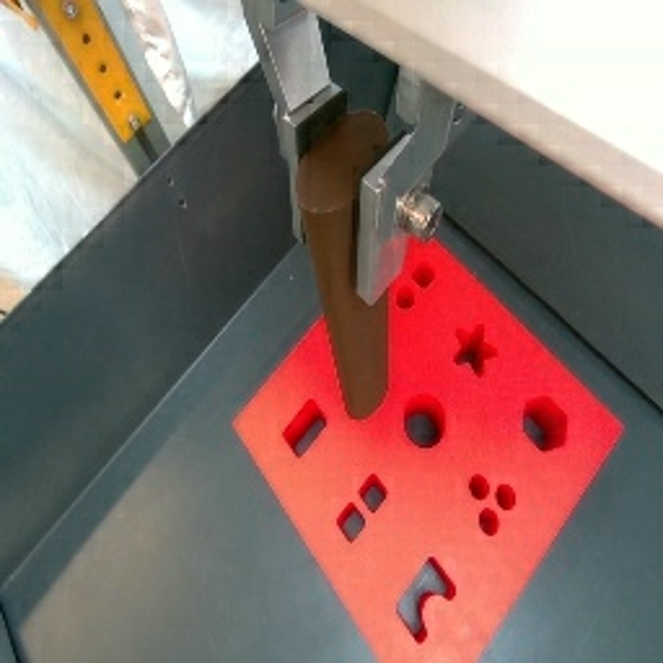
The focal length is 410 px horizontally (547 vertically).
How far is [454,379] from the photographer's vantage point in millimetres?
346

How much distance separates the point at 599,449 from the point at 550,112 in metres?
0.321

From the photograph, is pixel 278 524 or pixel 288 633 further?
pixel 278 524

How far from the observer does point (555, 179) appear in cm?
37.2

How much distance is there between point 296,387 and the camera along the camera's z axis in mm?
363

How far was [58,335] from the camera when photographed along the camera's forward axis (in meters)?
0.335

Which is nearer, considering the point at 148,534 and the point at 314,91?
the point at 314,91

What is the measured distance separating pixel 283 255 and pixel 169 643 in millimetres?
309

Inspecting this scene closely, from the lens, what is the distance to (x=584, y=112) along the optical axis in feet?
0.203

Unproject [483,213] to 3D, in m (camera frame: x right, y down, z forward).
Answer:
(0.167, -0.093, 0.422)

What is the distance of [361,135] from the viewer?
0.416 feet

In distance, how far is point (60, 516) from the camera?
0.403 metres

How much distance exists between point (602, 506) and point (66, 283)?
0.470 m

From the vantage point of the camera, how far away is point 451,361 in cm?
35.1

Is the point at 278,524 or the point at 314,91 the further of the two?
the point at 278,524

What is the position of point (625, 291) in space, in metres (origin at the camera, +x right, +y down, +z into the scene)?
(0.269, -0.027, 0.357)

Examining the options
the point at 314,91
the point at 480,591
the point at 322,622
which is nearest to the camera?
the point at 314,91

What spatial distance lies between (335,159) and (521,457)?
273 millimetres

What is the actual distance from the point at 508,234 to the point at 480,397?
0.148 metres

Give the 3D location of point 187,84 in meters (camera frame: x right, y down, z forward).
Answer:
(-0.127, -0.173, 0.375)

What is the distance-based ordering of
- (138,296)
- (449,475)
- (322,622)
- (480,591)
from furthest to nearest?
1. (138,296)
2. (322,622)
3. (449,475)
4. (480,591)

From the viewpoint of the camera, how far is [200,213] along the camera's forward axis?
0.380 metres

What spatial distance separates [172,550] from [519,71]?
40.6 cm
